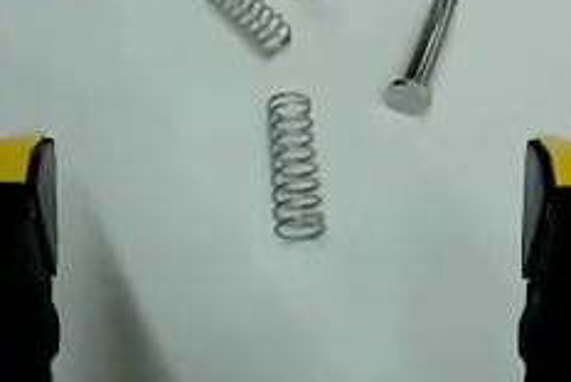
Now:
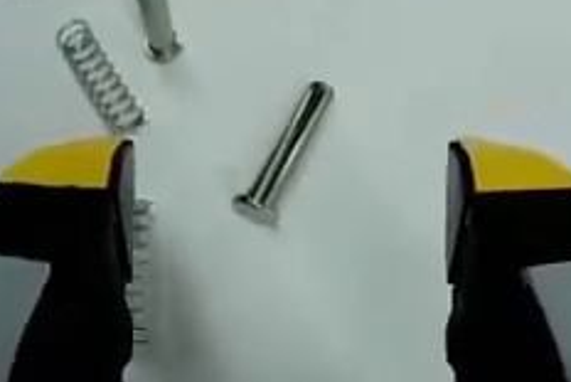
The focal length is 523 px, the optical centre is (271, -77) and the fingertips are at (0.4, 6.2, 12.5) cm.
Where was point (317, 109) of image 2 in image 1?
[446, 10]
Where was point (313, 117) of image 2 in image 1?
[445, 15]
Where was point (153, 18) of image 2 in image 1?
out of view
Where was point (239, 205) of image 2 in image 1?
[395, 91]
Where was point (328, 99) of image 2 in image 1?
[453, 4]
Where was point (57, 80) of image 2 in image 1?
[200, 17]
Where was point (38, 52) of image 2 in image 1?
[169, 5]
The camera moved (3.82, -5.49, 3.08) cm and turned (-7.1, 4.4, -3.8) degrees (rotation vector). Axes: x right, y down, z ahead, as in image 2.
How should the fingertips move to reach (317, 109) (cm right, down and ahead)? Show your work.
Match in image 1: (446, 10)
Lens distortion: small
Corrected for the turn = (446, 10) rotated by (7.1, -4.4, 3.8) degrees = (397, -47)
Parallax in y = -47 - 109 = -156 px
Pixels from centre = -47 - (-77) = 30 px
Depth = (focal length * move down - pixels from centre * move ahead) / parallax = (523 * (-5.49) - 30 * 3.08) / (-156) = (-2871.27 - 92.4) / (-156) = -2963.67 / (-156) = 19.0 cm
Right of the camera: about 1.8 cm
Down from the camera: about 7.1 cm
From the fingertips = (right, down, depth) - fingertips = (1.8, 7.1, 19.0) - (0.4, 6.2, 12.5) = (1.4, 0.9, 6.5) cm
Between the fingers? no
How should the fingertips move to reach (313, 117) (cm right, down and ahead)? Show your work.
Match in image 1: (445, 15)
Lens distortion: small
Corrected for the turn = (445, 15) rotated by (7.1, -4.4, 3.8) degrees = (395, -42)
Parallax in y = -42 - 117 = -159 px
Pixels from centre = -42 - (-77) = 35 px
Depth = (focal length * move down - pixels from centre * move ahead) / parallax = (523 * (-5.49) - 35 * 3.08) / (-159) = (-2871.27 - 107.8) / (-159) = -2979.07 / (-159) = 18.7 cm
Right of the camera: about 1.6 cm
Down from the camera: about 7.3 cm
From the fingertips = (right, down, depth) - fingertips = (1.6, 7.3, 18.7) - (0.4, 6.2, 12.5) = (1.2, 1.1, 6.2) cm
Between the fingers? no
